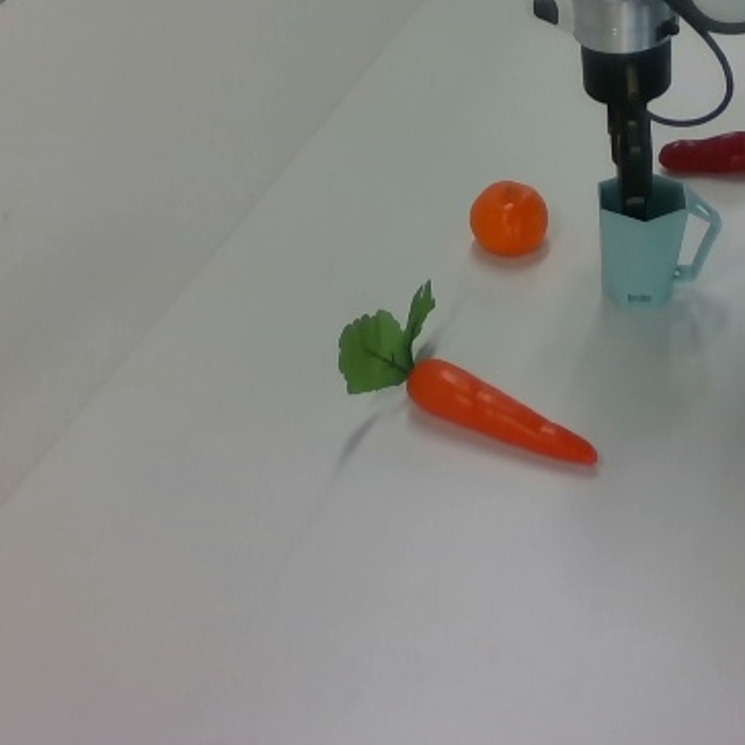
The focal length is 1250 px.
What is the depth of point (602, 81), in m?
1.032
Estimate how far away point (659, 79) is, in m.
1.032
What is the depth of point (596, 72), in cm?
103.3
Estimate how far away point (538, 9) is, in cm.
105.5
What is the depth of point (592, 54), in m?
1.029
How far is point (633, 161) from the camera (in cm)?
103.7
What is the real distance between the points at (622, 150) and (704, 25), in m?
0.162
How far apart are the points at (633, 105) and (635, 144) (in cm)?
3.2
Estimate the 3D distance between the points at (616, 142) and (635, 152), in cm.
4.6
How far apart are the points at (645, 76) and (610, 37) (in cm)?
5.0
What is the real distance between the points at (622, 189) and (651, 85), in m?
0.093
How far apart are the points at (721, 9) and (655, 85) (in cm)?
16.9
